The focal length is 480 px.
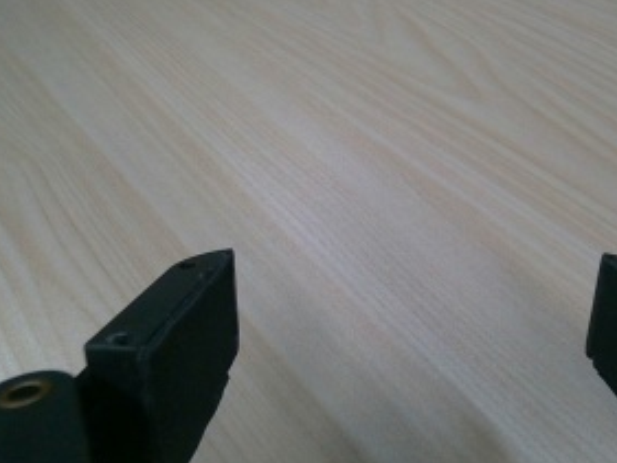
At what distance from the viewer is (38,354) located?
0.144 meters

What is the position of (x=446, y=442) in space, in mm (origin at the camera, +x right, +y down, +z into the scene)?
(37, 56, 121)

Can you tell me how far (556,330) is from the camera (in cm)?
13.6

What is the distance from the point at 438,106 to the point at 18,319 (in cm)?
16.4

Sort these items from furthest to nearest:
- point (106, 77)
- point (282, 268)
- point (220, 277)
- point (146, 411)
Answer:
point (106, 77)
point (282, 268)
point (220, 277)
point (146, 411)

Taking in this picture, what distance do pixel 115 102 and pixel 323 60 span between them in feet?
0.287

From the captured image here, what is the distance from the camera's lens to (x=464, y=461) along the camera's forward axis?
11.8 cm

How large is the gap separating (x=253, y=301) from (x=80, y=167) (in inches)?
3.40

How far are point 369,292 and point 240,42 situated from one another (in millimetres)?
137

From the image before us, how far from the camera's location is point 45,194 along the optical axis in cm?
17.7

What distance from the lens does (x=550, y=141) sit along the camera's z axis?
17.8 cm

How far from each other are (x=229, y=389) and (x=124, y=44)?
16.6 cm

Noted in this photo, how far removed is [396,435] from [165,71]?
172mm

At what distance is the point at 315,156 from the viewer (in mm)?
180

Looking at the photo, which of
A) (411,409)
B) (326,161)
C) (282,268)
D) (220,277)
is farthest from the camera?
(326,161)

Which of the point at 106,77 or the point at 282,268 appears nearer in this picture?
the point at 282,268

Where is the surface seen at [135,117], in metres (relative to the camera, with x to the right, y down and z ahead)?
(-0.067, -0.045, 0.197)

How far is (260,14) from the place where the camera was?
0.234 meters

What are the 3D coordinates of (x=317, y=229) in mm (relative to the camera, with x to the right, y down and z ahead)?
(3, -1, 162)

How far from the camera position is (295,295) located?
14.9 cm

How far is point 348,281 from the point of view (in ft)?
0.492

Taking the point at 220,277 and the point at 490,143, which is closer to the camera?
the point at 220,277

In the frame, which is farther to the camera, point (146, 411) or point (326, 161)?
point (326, 161)
